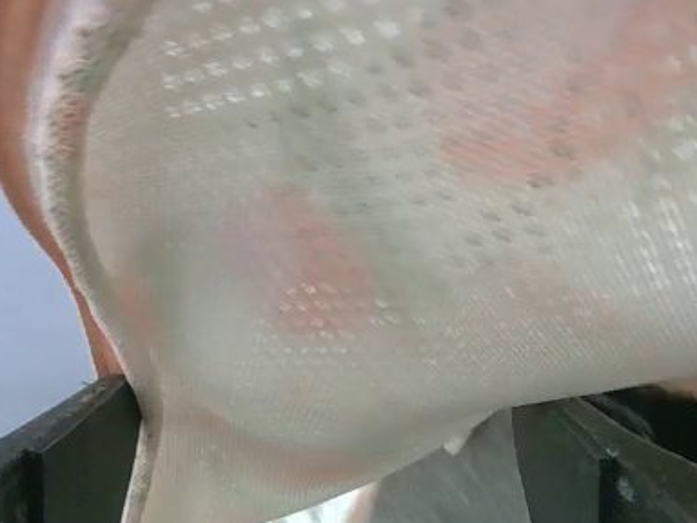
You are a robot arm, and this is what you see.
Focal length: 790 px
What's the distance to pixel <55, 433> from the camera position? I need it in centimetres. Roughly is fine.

approx. 11 centimetres

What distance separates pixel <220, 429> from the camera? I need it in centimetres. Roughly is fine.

approx. 14 centimetres

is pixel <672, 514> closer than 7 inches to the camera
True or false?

true

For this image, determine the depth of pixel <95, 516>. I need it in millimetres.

approx. 122 millimetres

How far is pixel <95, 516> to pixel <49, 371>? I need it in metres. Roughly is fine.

approx. 0.52 metres

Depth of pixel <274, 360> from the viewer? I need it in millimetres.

approx. 122 millimetres

